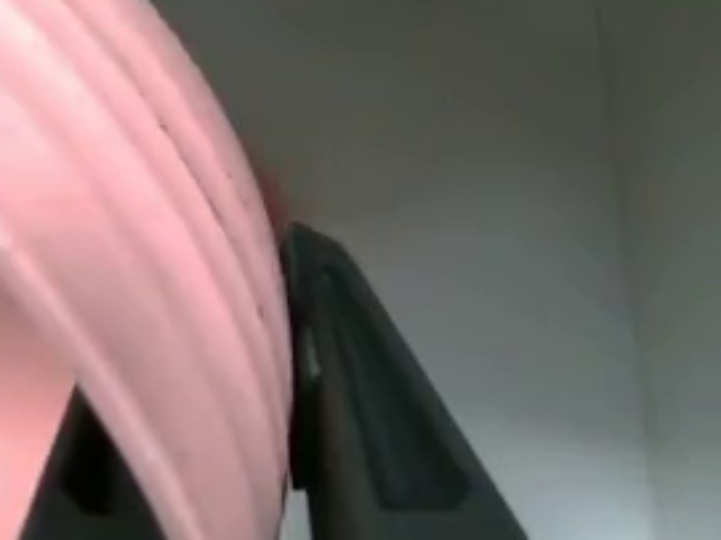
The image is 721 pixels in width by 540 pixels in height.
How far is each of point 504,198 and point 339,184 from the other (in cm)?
7.0

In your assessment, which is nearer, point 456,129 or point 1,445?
point 1,445

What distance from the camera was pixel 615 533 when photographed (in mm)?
328

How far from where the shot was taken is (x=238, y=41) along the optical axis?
43.0 cm

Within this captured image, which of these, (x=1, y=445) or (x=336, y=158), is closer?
(x=1, y=445)

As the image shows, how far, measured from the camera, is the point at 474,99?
0.425 m

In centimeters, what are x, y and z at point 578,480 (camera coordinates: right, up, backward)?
(7.6, -7.6, -33.5)

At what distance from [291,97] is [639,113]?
0.155 metres

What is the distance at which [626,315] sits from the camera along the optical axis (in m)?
0.368

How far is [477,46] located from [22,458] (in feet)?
1.162

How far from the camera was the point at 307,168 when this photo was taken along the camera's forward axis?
0.396 meters

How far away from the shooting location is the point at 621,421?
34.8 cm

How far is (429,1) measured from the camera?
1.498ft

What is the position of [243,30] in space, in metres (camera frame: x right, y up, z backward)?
(-0.059, 0.119, -0.435)

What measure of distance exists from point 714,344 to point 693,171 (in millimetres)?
77

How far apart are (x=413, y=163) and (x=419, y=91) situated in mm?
44

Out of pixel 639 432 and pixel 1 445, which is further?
pixel 639 432

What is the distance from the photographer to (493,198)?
394 mm

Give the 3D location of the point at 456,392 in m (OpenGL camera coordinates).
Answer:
(0.034, -0.047, -0.344)

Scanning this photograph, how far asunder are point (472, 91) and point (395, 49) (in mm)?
44

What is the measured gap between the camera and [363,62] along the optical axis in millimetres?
431
